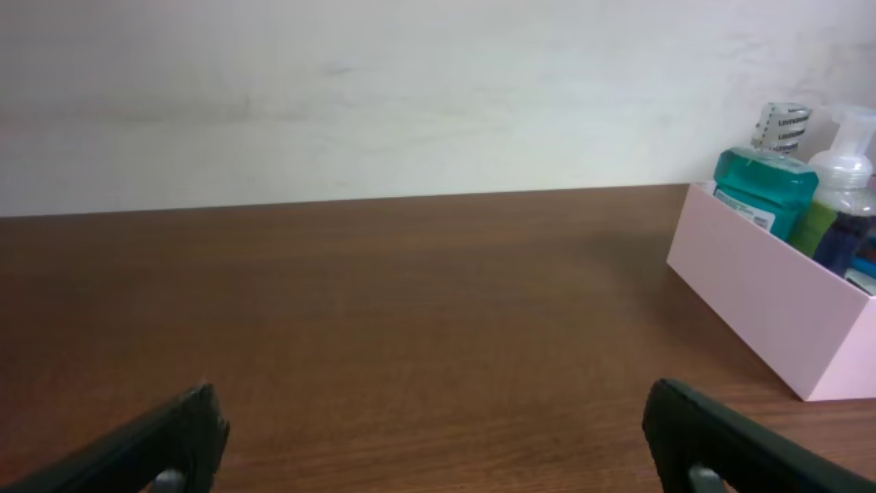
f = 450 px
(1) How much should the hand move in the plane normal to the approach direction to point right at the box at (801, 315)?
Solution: 258 millimetres right and 109 millimetres down.
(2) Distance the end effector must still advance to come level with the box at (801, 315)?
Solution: Approximately 189 millimetres.
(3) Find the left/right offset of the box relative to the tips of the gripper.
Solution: 258 millimetres right.
